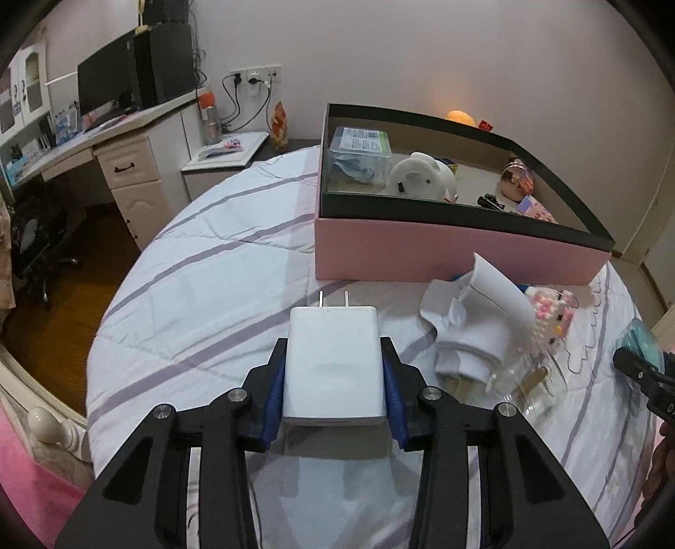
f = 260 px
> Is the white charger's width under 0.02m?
no
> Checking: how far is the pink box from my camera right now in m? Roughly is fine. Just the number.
0.14
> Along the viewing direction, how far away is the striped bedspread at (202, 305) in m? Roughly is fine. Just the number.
0.14
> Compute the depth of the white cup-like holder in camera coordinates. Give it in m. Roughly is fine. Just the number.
0.10
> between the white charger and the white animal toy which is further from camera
white animal toy
